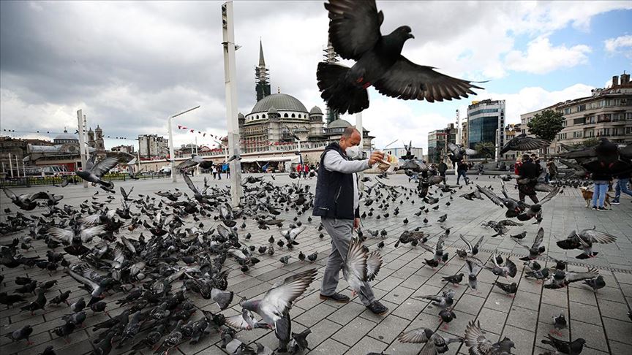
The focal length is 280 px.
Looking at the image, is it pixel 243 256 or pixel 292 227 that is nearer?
pixel 243 256

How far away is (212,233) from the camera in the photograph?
24.7 ft

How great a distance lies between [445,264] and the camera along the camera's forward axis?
5.63m

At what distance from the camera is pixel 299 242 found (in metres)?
7.66

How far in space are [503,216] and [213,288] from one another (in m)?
10.3

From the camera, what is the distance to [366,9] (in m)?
1.99

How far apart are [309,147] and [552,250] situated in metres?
69.2

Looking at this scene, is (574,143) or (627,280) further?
(574,143)

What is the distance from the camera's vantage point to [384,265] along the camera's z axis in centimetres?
569

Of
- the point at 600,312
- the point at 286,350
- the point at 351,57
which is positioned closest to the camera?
the point at 351,57

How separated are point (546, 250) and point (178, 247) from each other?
8.46 m

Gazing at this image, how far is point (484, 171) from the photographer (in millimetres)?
33719

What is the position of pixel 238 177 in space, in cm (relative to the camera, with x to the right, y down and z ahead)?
(-326, 2, 1177)

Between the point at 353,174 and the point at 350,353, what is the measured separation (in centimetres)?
218

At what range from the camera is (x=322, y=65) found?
265 centimetres

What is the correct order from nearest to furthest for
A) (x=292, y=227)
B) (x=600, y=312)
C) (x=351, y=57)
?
(x=351, y=57) → (x=600, y=312) → (x=292, y=227)

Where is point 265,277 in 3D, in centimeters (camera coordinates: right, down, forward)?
(-95, 190, 530)

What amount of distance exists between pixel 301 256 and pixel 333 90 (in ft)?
14.3

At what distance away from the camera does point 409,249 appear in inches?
263

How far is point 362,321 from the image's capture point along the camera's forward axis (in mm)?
3678

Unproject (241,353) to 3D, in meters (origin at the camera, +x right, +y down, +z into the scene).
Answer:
(-0.78, 1.83, 2.90)

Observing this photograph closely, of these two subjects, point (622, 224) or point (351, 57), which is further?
point (622, 224)

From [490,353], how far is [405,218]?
7.64 m
